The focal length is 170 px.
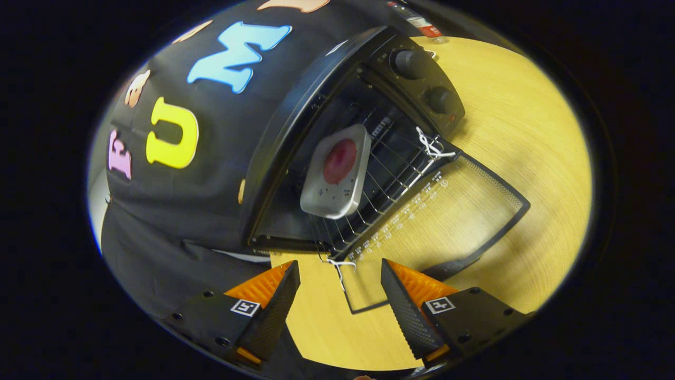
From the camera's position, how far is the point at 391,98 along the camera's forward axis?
134 mm

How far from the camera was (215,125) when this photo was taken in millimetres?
423

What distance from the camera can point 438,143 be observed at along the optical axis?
16.3 cm

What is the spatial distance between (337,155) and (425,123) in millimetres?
156

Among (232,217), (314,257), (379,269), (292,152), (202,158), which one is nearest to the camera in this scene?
(292,152)

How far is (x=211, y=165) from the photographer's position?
498 millimetres

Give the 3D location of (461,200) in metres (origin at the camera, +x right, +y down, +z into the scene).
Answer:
(0.143, 0.011, 0.167)

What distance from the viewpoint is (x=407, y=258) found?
0.651 feet

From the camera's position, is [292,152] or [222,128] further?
[222,128]

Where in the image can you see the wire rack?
[390,184]

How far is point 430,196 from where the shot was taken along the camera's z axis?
20.6 cm

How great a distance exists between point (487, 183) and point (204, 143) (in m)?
0.761

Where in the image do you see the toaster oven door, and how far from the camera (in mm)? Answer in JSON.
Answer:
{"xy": [453, 211], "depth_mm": 172}

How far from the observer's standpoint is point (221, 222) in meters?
0.648

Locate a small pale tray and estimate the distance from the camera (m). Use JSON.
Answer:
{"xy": [337, 174], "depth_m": 0.263}

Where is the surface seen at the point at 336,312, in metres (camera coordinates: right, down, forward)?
(-0.012, 0.266, 0.247)

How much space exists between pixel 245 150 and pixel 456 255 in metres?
0.662

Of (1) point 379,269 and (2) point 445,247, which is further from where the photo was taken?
(1) point 379,269

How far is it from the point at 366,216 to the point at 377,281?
0.118 meters

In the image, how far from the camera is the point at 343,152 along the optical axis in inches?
10.58
